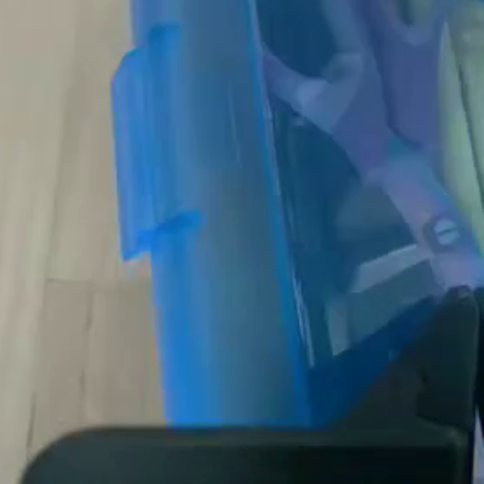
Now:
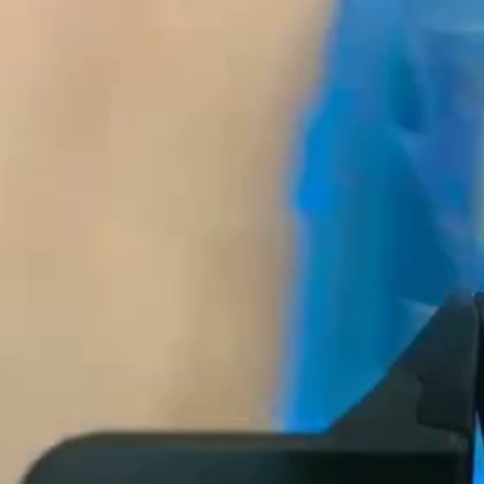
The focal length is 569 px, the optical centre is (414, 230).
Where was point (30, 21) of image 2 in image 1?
out of view
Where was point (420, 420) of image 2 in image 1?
on the gripper
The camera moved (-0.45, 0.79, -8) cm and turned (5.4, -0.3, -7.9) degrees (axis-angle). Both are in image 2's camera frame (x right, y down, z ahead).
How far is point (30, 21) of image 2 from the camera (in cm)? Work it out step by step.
In image 1: out of view, so can't triangulate
Depth ≈ 20.5 cm
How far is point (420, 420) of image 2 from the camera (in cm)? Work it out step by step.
In image 1: it moves with the camera, so can't triangulate
Depth ≈ 5.9 cm
